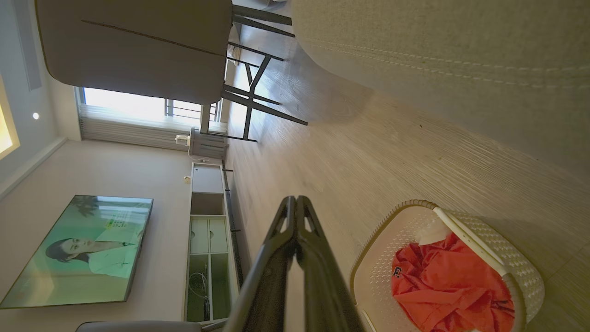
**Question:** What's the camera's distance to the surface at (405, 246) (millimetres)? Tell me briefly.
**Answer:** The surface at (405, 246) is at a depth of 439 mm.

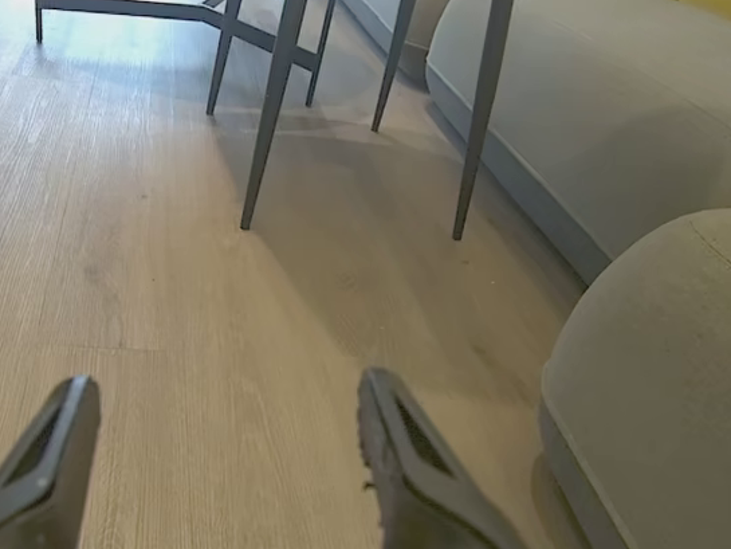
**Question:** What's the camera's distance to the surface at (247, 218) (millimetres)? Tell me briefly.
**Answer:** The surface at (247, 218) is at a depth of 1073 mm.

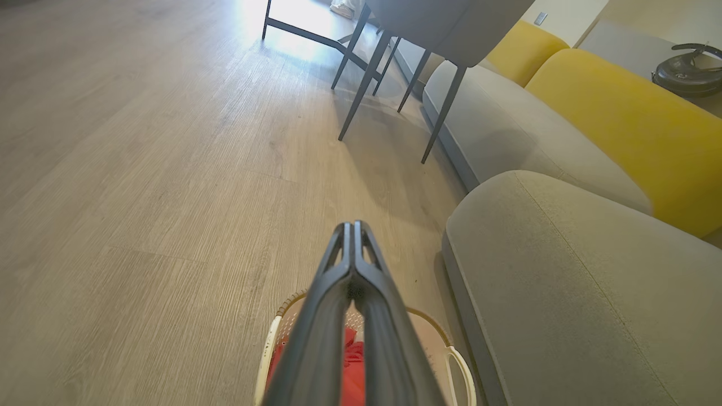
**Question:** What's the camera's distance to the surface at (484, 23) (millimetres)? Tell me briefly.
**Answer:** The surface at (484, 23) is at a depth of 832 mm.

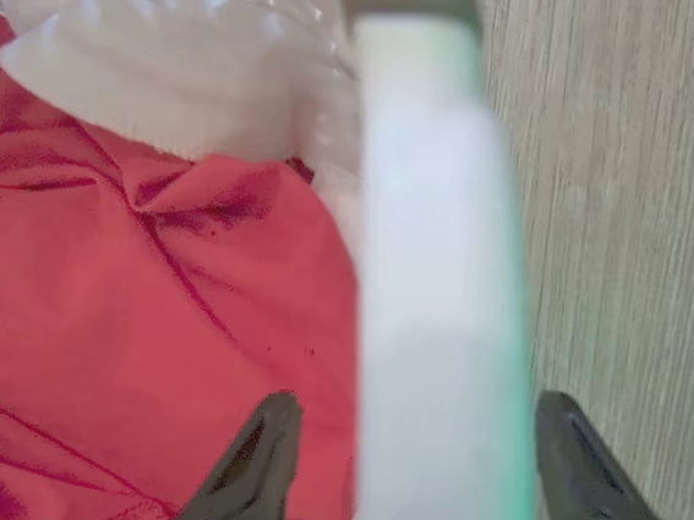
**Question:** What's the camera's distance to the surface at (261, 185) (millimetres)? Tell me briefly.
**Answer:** The surface at (261, 185) is at a depth of 198 mm.

